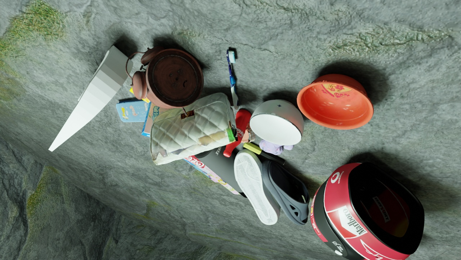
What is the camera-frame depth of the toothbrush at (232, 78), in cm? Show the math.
Opposite edges: (230, 47), (235, 109)
True size across the line of sight ≈ 12.8 cm
Size in pixels = √((235 - 230)² + (109 - 47)²) = 62 px
Focal length ≈ 330 px
Distance from the camera = focal length × true size / size in pixels = 330 × 12.8 / 62 = 68.1 cm
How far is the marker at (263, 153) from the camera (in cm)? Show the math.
Opposite edges: (244, 143), (284, 163)
True size across the line of sight ≈ 12.5 cm
Size in pixels = √((284 - 244)² + (163 - 143)²) = 45 px
Distance from the camera = focal length × true size / size in pixels = 330 × 12.5 / 45 = 91.7 cm
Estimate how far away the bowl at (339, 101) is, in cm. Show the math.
Opposite edges: (297, 103), (371, 103)
True size across the line of sight ≈ 13.2 cm
Size in pixels = 371 - 297 = 74 px
Distance from the camera = focal length × true size / size in pixels = 330 × 13.2 / 74 = 58.9 cm
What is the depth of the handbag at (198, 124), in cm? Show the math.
Opposite edges: (149, 143), (235, 115)
True size across the line of sight ≈ 20.0 cm
Size in pixels = √((235 - 149)² + (143 - 115)²) = 90 px
Distance from the camera = focal length × true size / size in pixels = 330 × 20.0 / 90 = 73.3 cm
